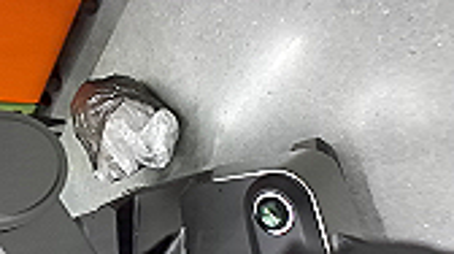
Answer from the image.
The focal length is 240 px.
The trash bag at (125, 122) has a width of 26 centimeters.
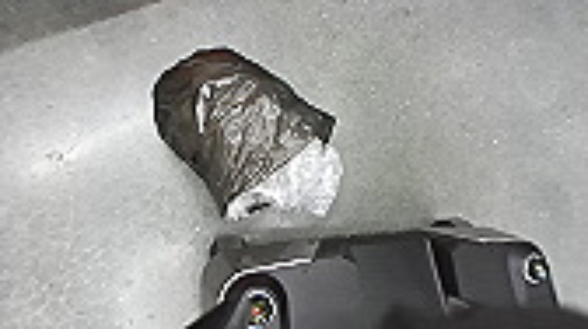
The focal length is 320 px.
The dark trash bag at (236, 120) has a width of 23 centimeters.
